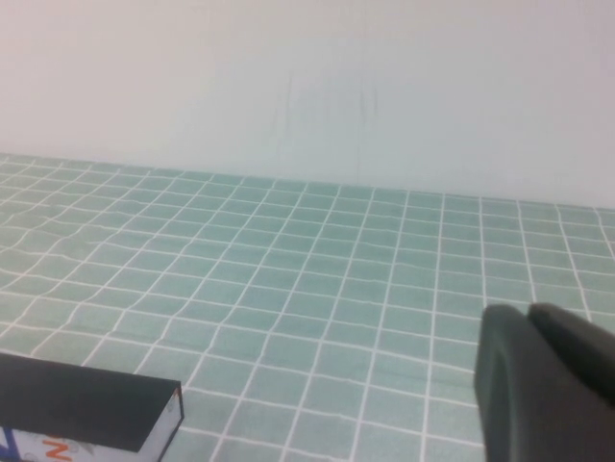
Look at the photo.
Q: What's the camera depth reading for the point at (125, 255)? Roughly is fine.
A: Roughly 0.71 m
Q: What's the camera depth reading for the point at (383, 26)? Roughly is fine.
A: Roughly 0.72 m
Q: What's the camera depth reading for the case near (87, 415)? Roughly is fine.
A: Roughly 0.41 m
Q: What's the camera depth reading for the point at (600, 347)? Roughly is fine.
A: Roughly 0.09 m
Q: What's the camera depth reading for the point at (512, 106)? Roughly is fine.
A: Roughly 0.74 m
